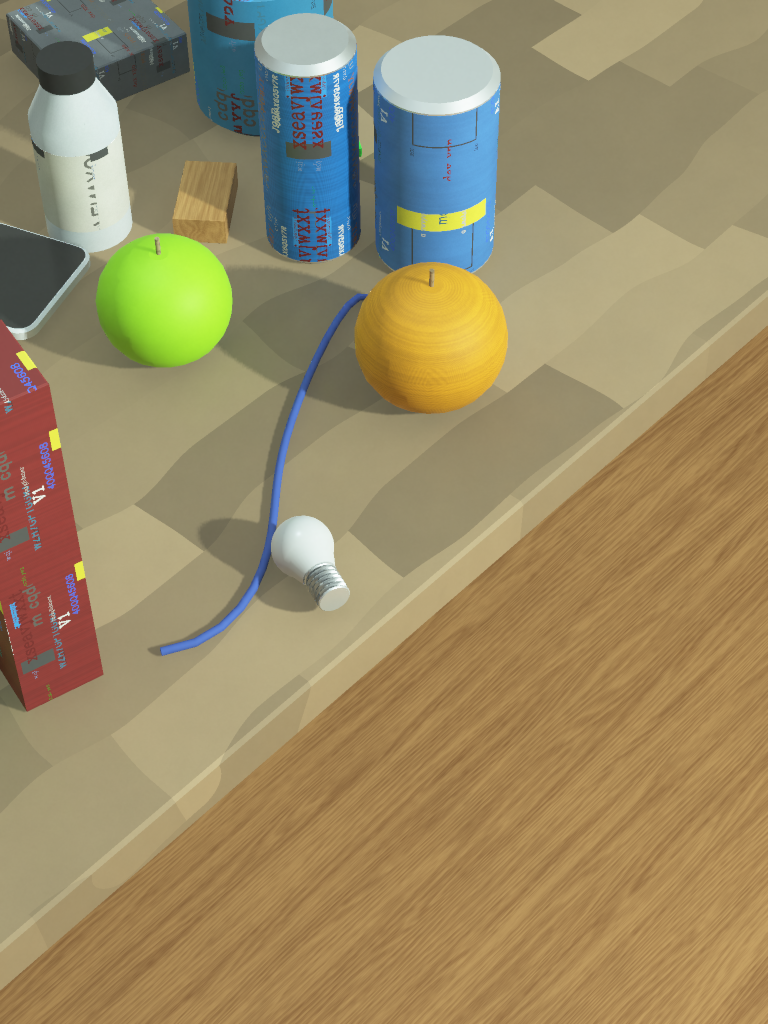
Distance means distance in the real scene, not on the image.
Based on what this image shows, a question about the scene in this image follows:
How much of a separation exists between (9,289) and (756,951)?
2.824 ft

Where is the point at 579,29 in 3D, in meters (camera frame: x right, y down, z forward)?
(0.123, -0.303, 1.267)

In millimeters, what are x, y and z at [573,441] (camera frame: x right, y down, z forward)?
(97, -36, 1033)

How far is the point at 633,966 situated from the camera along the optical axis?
160.6 cm

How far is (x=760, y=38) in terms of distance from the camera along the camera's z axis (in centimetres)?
125.9

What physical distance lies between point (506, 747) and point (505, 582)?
18.5 cm

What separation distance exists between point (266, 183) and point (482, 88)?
0.450 feet

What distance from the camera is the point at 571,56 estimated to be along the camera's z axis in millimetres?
1249

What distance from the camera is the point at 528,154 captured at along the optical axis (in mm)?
1186

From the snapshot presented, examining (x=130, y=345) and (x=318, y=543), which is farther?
(x=130, y=345)

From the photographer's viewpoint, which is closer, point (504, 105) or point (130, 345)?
point (130, 345)

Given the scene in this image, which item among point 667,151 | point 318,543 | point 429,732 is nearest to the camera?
point 318,543

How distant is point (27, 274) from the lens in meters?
1.11

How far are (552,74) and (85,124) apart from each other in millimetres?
316

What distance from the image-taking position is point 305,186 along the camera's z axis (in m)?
1.08

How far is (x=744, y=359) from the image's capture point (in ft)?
6.75

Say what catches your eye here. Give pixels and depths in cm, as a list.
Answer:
- can (309,136): 105.2 cm

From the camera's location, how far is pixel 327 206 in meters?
1.09
